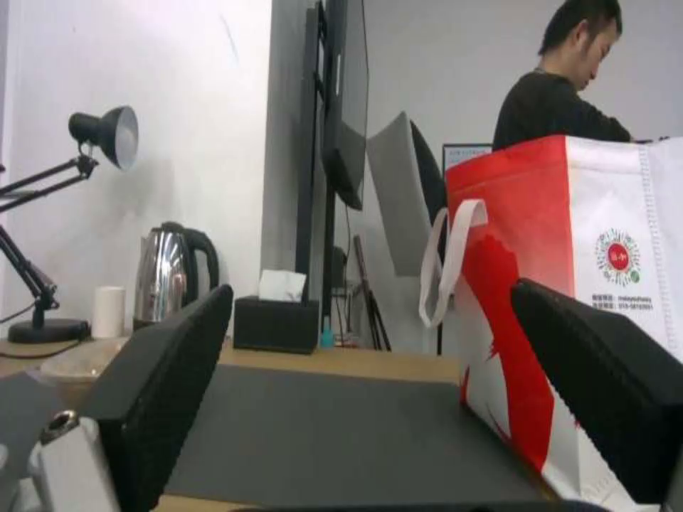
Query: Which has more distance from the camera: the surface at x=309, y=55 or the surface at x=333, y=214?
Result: Of the surface at x=333, y=214 and the surface at x=309, y=55, the camera is farther from the surface at x=333, y=214.
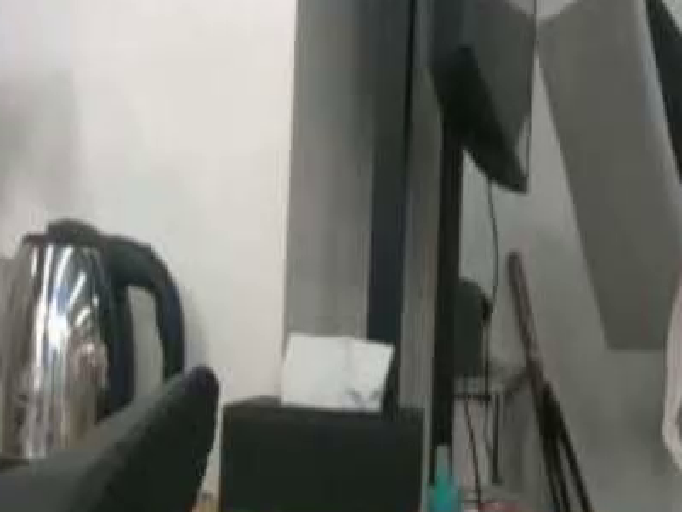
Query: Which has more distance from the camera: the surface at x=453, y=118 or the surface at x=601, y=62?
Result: Of the surface at x=601, y=62 and the surface at x=453, y=118, the camera is farther from the surface at x=601, y=62.
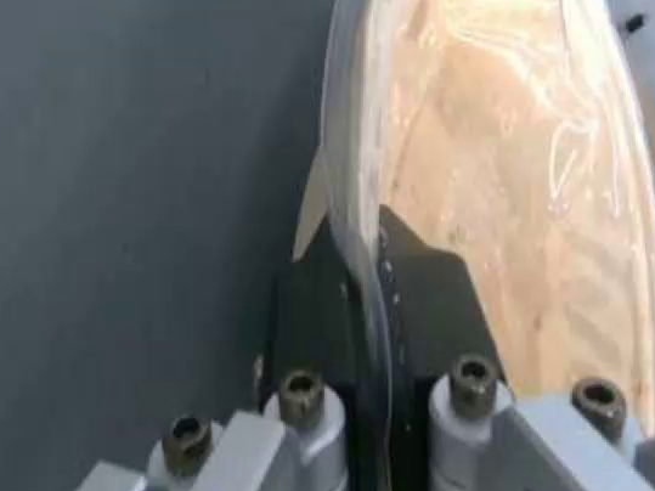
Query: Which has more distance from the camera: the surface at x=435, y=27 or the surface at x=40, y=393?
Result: Of the surface at x=40, y=393 and the surface at x=435, y=27, the camera is farther from the surface at x=435, y=27.
